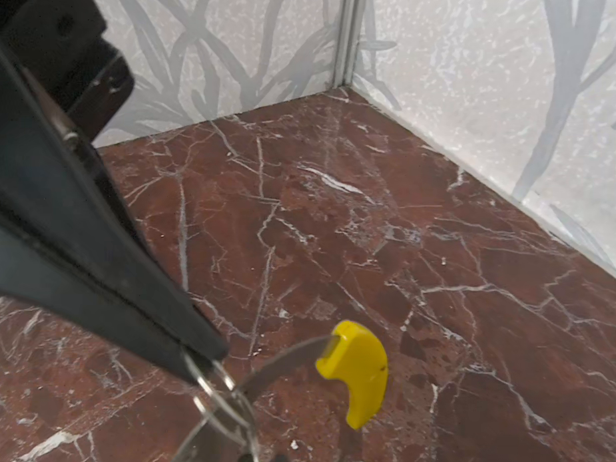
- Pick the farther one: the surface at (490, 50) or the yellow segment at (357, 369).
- the surface at (490, 50)
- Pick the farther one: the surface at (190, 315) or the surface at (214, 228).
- the surface at (214, 228)
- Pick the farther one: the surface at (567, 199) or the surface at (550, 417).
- the surface at (567, 199)
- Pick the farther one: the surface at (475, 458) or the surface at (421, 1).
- the surface at (421, 1)
